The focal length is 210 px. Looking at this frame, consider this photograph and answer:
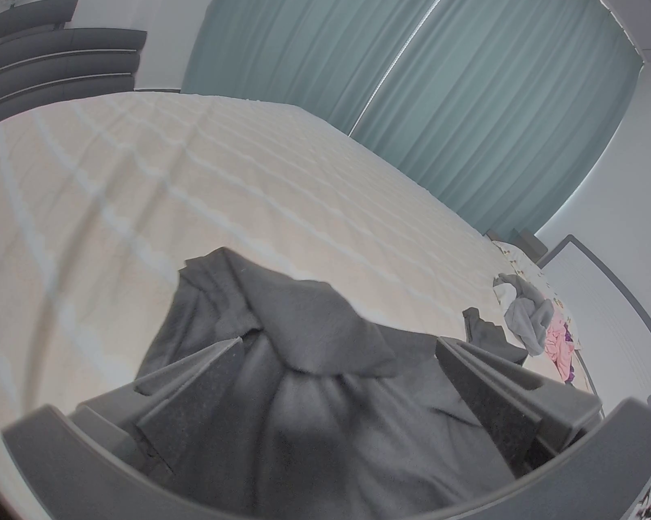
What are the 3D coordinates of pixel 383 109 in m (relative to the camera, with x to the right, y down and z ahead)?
(0.364, -0.966, 1.122)

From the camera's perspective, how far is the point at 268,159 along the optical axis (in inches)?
13.39

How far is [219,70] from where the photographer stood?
1190mm

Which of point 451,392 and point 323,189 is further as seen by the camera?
point 323,189

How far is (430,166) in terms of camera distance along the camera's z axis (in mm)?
1247

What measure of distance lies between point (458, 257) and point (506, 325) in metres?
0.209

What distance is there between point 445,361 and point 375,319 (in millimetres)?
129

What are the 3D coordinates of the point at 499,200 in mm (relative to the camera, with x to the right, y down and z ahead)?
(1294, -419, 1223)

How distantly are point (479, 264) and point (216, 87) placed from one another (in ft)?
6.904

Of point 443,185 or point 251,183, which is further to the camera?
point 443,185

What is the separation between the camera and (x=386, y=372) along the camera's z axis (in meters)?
0.161

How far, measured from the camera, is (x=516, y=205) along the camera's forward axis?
1.201 meters

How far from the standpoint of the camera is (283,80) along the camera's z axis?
1159mm

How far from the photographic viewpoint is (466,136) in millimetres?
1058

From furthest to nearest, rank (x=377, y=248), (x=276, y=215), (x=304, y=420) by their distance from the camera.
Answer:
(x=377, y=248)
(x=276, y=215)
(x=304, y=420)

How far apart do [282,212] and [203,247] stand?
0.367 feet

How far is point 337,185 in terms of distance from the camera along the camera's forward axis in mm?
404

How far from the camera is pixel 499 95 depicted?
0.822m

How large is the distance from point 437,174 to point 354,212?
126.2 centimetres

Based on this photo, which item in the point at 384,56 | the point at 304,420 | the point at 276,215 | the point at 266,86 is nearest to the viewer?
the point at 304,420

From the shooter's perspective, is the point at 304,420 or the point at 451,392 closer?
the point at 304,420

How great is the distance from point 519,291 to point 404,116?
1.215 m

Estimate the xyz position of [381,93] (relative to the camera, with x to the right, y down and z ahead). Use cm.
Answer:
(34.3, -105.2, 106.6)
